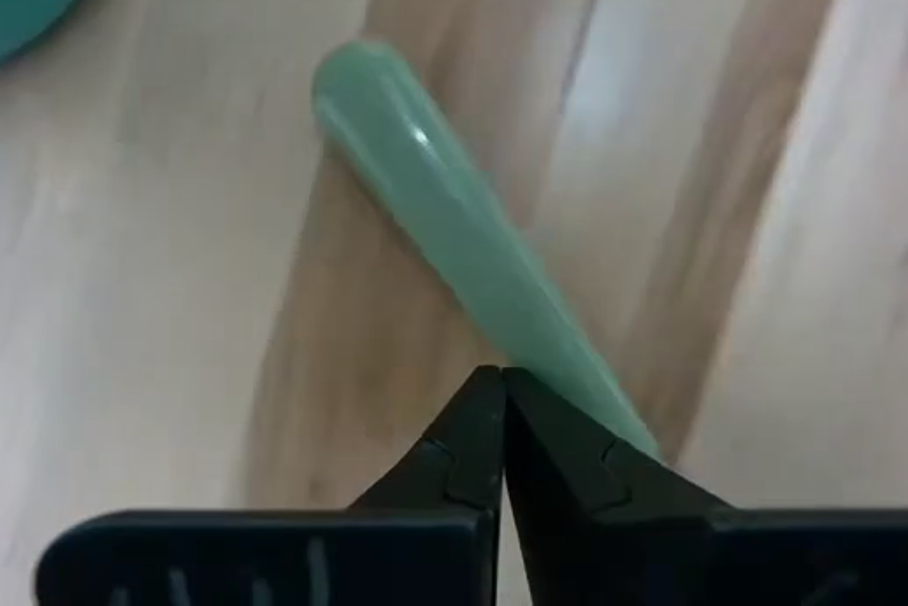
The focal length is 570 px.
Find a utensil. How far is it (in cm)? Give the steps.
Pixel: (468, 273)
Edge pixels: (451, 287), (521, 237)
Apparent span = sqrt((521 - 451)**2 + (287 - 237)**2) = 86 px
Physical span ~ 1.5 cm
Distance = focal length * physical span / apparent span = 570 * 1.5 / 86 = 9.9 cm
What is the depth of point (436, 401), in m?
0.110
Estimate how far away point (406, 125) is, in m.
0.099
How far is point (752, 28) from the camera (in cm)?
10.6
